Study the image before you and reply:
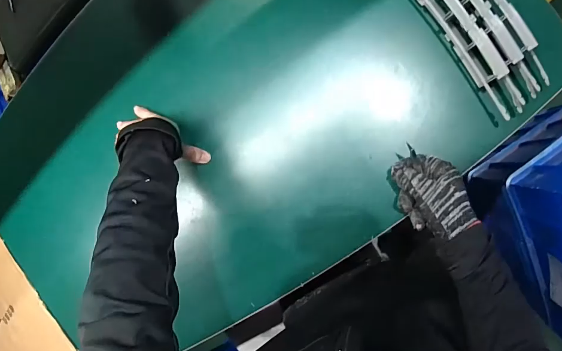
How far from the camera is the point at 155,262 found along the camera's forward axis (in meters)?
0.325

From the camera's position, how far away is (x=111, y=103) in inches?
21.00

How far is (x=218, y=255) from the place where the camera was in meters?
0.518

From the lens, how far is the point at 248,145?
50.6 cm

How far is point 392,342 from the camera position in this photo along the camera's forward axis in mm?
285

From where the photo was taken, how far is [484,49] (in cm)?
38.4

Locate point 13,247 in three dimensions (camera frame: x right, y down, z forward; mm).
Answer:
(-545, 143, 596)

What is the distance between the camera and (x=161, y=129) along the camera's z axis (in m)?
0.402

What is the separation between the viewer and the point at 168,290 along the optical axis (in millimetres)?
334

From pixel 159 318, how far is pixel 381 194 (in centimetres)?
31.0

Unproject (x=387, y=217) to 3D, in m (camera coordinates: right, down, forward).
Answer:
(0.140, 0.053, 0.464)

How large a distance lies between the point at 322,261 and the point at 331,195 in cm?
8.9

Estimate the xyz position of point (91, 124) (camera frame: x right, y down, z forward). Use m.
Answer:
(-0.308, -0.088, 0.541)

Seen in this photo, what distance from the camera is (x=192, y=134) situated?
51.7 centimetres

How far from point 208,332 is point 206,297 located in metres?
0.059
